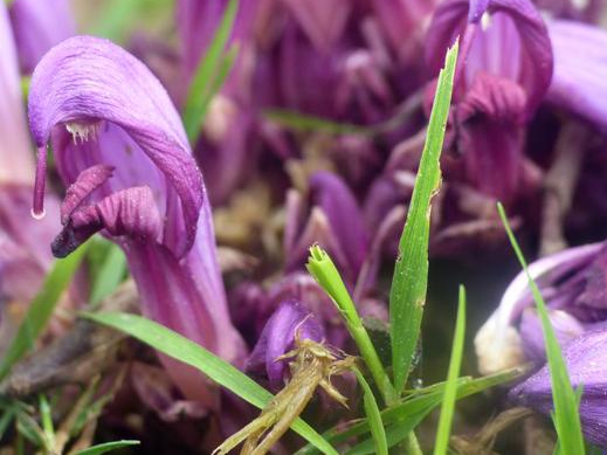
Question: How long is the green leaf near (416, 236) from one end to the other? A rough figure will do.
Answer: 0.04 m.

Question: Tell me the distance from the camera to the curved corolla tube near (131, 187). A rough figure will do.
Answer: 0.16 m.

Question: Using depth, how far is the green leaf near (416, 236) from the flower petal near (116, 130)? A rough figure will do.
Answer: 0.03 m.

